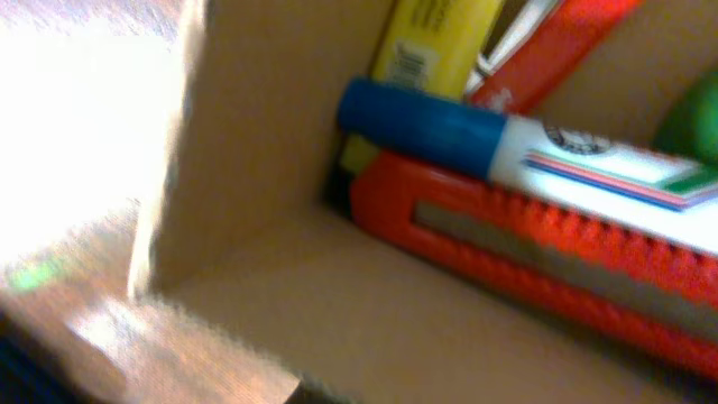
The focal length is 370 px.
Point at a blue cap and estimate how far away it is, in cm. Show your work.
Pixel: (420, 125)
Opposite edges: (409, 155), (428, 97)
Span in the image = √((428 − 409)² + (155 − 97)²) = 61 px
Physical span ≈ 1.4 cm
Depth = focal length × physical span / span in the image = 370 × 1.4 / 61 = 8.5 cm
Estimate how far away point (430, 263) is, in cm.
9.4
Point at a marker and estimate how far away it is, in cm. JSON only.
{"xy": [636, 186], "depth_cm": 6.9}
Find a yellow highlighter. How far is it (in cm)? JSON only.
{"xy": [432, 67], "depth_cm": 9.5}
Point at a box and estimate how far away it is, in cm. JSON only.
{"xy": [370, 321], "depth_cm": 6.7}
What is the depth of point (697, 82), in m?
0.106
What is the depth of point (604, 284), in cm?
7.8
